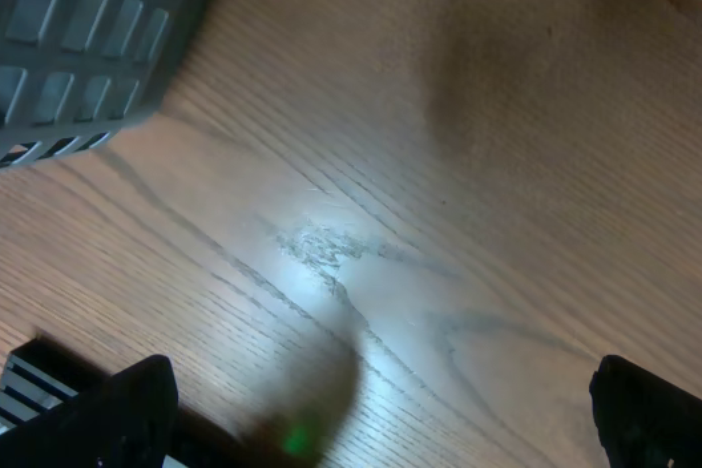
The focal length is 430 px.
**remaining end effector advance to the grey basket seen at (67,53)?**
9.9 centimeters.

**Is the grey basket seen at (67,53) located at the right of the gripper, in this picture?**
no

